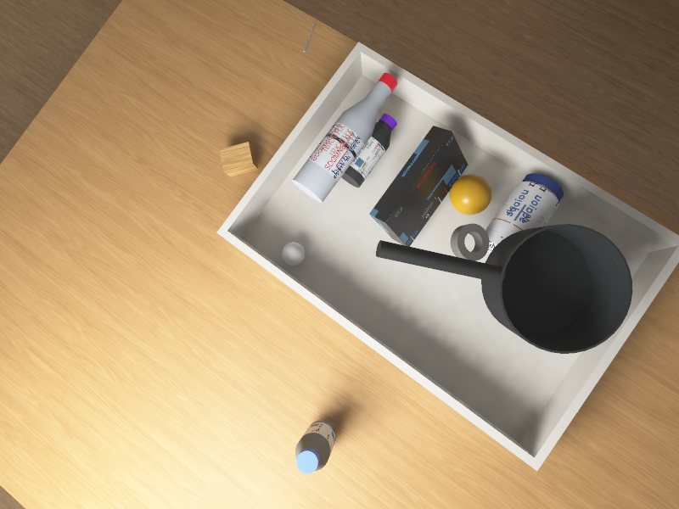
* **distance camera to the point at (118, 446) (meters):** 0.761
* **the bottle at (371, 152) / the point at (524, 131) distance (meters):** 0.951
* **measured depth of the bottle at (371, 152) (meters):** 0.730
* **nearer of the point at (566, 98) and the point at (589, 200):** point at (589, 200)
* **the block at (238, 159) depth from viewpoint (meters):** 0.775
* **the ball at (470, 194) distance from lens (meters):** 0.687
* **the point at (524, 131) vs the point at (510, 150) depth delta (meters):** 0.750
